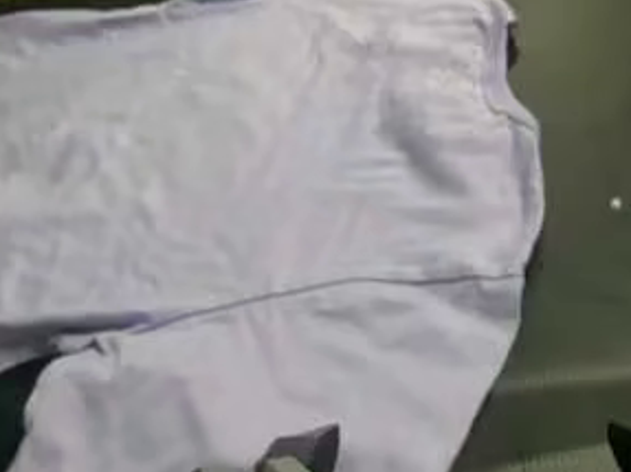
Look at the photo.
[request] Is the distance from the camera to the point at x=458, y=82 greater than the distance to the point at x=271, y=426? Reply YES or NO.
[reply] YES.
[request] Say whether the point at x=432, y=354 sits closer to the lens than the point at x=594, y=156 does. Reply YES or NO.
[reply] YES.
[request] How far off is the point at x=335, y=135 from whoever took this picture? Round it. Answer in a sentence.
[reply] It's roughly 17 inches from the lens.
[request] Work out how far the point at x=629, y=40 is from the camera's viewpoint. Round it. Tell me briefly.
[reply] Approximately 19 inches.
